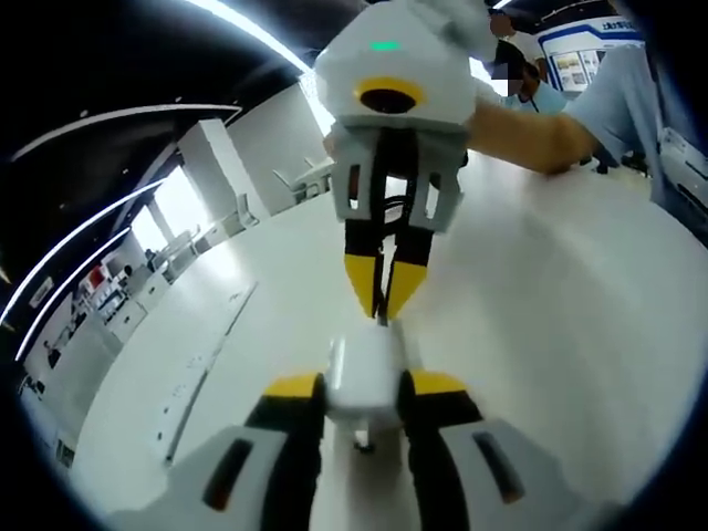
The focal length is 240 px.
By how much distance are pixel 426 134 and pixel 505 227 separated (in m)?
0.14

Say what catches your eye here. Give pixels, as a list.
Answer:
- pale blue sleeve (622, 99)
- cable (383, 321)

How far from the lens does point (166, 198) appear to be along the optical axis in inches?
154.59

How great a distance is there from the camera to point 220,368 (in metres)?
0.19

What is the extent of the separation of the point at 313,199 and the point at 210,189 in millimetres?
3881

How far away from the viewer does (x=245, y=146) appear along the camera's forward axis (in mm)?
4039

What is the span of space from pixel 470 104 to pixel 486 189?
0.825 ft

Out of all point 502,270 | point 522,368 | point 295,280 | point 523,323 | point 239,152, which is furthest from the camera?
point 239,152

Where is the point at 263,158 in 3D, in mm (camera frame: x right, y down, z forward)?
(-1945, -2171, 4159)

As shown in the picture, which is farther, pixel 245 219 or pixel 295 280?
pixel 245 219

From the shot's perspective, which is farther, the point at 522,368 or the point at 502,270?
the point at 502,270

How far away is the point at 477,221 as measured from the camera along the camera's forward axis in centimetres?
23.1

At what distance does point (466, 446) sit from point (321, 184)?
230.2cm

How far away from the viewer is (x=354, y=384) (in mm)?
92

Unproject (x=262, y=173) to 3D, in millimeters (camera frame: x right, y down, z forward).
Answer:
(-1992, -1899, 4297)

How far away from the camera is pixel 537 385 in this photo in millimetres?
81

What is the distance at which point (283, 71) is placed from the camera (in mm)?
2976

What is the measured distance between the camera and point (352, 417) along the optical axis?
3.31 inches
